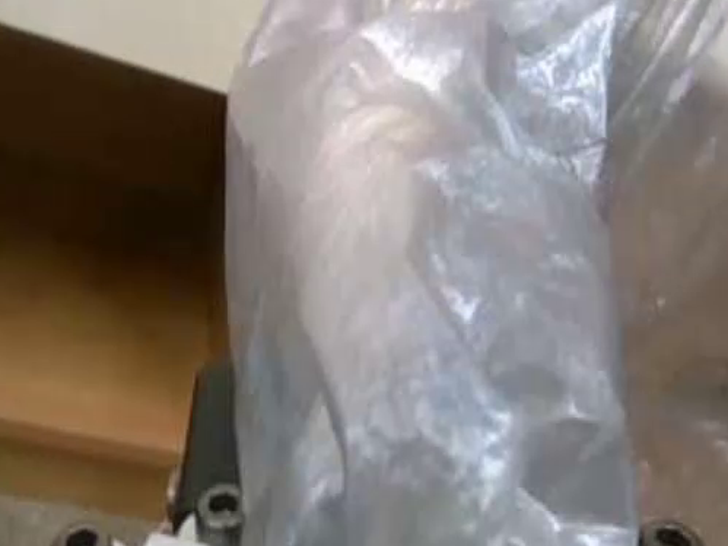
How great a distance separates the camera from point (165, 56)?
0.386 m

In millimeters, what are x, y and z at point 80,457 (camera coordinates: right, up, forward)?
(-207, -101, 497)

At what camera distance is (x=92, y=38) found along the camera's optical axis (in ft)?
1.224

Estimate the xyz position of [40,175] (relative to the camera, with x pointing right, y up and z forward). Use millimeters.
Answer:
(-322, 73, 684)

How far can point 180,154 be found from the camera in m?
0.726

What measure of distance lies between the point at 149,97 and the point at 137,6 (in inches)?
13.29

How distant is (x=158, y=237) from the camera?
2.246ft

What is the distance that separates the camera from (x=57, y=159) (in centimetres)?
70.1

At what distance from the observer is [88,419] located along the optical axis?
498 mm

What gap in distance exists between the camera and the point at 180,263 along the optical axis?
670mm

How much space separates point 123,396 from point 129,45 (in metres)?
0.227

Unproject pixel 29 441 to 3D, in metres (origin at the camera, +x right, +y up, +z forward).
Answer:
(-0.238, -0.090, 0.480)

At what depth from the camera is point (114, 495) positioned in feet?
1.706

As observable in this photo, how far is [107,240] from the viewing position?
65.3cm
